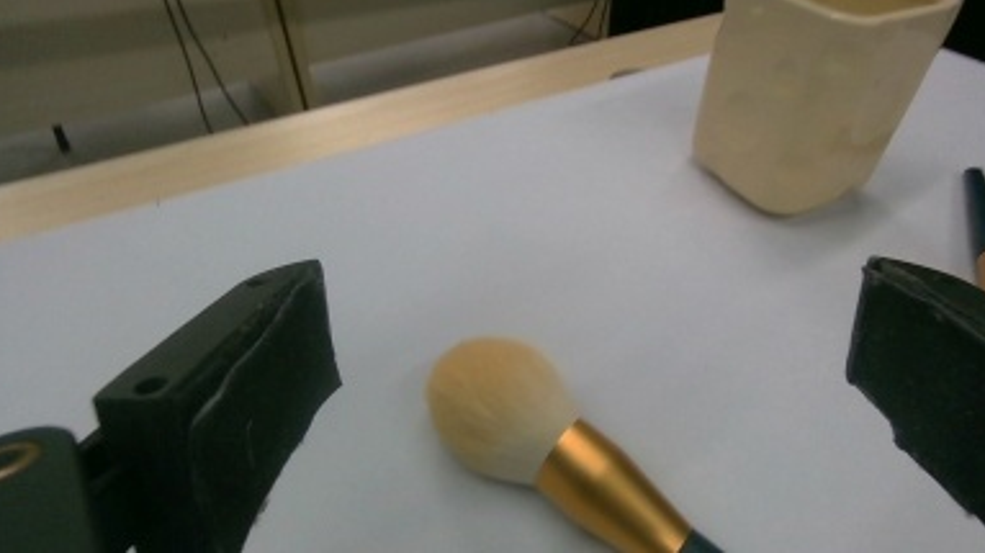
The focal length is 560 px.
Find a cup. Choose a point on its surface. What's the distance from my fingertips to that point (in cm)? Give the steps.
Where the fingertips would meet: at (580, 282), depth ≈ 11.4 cm
Cup: at (837, 21), depth ≈ 22.6 cm
Ahead = object depth − fingertip depth = 22.6 − 11.4 = 11.2 cm
Right of the fingertips ≈ 11.4 cm
Down from the fingertips ≈ -9.9 cm
Straight-line distance = √(ahead² + right² + down²) = √(11.2² + 11.4² + (-9.9)²) = 18.8 cm
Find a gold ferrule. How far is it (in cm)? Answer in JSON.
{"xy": [595, 482], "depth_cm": 16.6}
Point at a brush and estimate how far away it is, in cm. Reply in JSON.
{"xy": [515, 430], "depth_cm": 17.2}
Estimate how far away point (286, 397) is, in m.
0.078
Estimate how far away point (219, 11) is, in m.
1.181
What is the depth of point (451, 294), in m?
0.250
